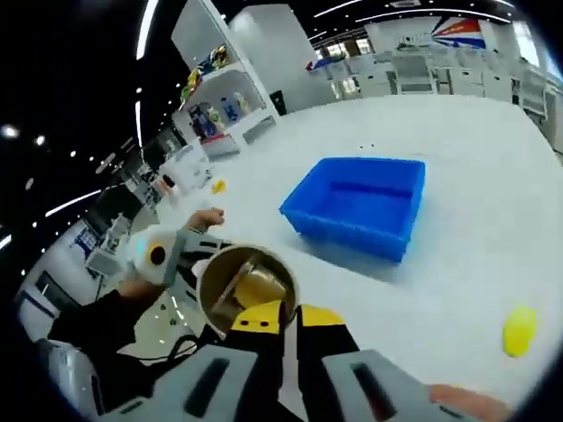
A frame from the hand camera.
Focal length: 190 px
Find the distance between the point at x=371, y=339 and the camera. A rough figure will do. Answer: 0.18m from the camera.
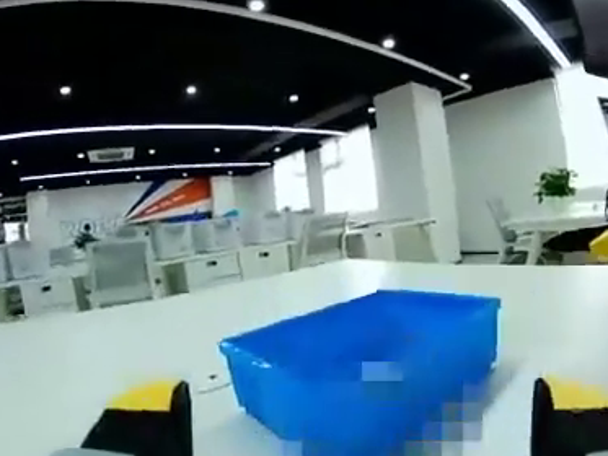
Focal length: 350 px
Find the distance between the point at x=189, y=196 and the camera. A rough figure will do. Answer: 6.83m from the camera.
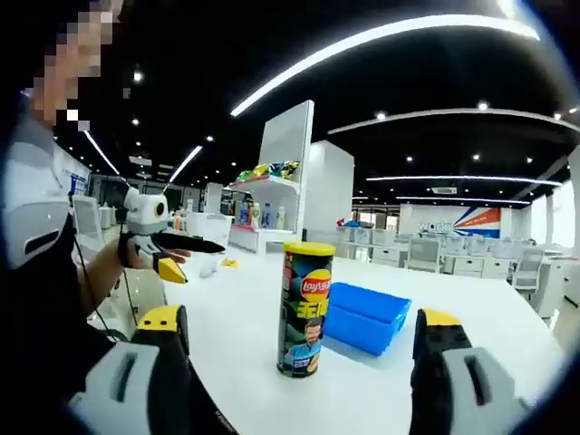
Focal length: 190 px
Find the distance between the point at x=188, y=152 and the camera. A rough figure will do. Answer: 4.55m from the camera.
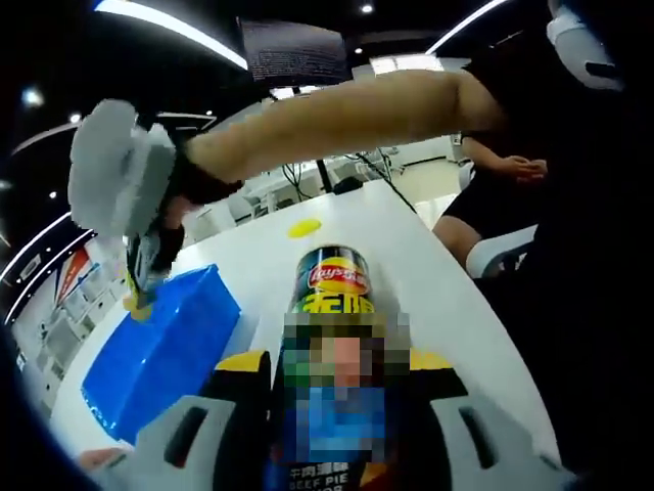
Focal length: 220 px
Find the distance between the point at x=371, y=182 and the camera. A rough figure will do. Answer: 0.64m from the camera.
